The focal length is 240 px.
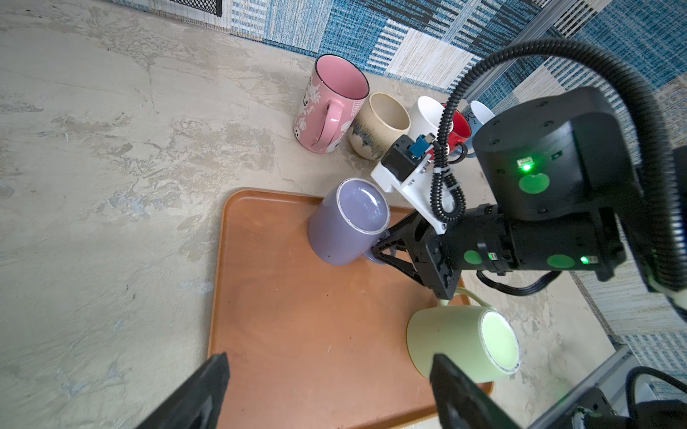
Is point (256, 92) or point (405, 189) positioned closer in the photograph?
point (405, 189)

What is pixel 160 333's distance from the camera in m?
0.233

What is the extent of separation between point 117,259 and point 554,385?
25.68 inches

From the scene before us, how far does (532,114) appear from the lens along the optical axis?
0.524 feet

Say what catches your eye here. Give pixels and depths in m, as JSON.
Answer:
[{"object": "orange tray", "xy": [297, 297], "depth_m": 0.295}, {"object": "purple mug", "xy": [345, 226], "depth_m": 0.274}, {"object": "pale green mug", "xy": [461, 338], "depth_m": 0.262}]

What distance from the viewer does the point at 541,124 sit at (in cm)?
14.8

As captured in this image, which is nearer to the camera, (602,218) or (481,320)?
(602,218)

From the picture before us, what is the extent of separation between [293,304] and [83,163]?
11.10 inches

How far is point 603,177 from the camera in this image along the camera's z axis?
0.471ft

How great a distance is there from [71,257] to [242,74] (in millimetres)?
351

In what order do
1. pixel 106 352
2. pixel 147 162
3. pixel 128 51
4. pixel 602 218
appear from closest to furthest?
pixel 602 218 → pixel 106 352 → pixel 147 162 → pixel 128 51

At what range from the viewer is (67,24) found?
1.128 ft

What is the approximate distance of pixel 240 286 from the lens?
275 mm

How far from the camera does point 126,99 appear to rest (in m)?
0.327

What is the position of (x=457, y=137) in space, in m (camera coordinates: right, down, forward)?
(0.251, -0.129, 0.471)

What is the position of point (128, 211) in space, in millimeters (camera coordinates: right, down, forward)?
(-223, 5, 268)

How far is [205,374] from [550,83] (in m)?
0.921

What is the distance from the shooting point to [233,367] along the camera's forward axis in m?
0.240
